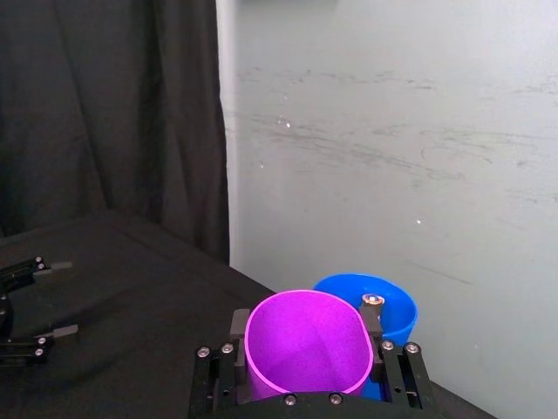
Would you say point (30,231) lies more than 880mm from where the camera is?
No
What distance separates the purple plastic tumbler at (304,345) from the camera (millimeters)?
Its depth is about 167mm.
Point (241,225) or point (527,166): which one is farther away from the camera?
Point (241,225) sits farther back.
